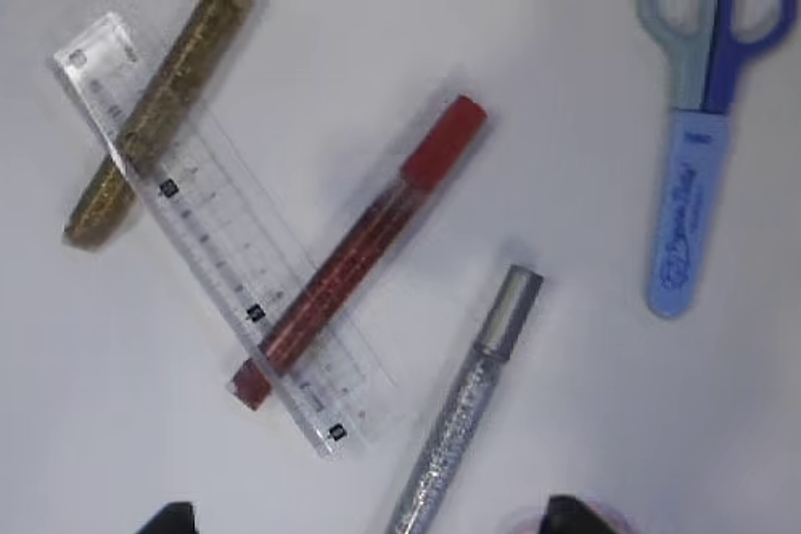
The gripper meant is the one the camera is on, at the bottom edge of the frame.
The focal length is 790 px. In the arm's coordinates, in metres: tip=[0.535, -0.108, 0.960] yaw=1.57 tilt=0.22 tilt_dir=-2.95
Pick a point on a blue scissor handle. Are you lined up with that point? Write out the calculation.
Blue scissor handle: at (732, 55)
Spot straight below the gripper: (376, 328)
Error right in the image ≈ 0.118 m
Error up in the image ≈ 0.091 m
Image right, in the arm's axes = (cos(yaw), sin(yaw)) = (cos(1.57), sin(1.57)) = (0.001, 1.000)
Image up, in the arm's axes = (-sin(yaw), cos(yaw)) = (-1.000, 0.001)
Move = error right × image right + error up × image up = 0.118 × (0.001, 1.000) + 0.091 × (-1.000, 0.001) = (-0.091, 0.118) m
Goal = tip + move = (0.535, -0.108) + (-0.091, 0.118) = (0.444, 0.010) m
Distance to move = √((-0.091)² + 0.118²) = 0.149 m
Lined up (within 0.02 m)? 0.149 ≥ 0.02, so no
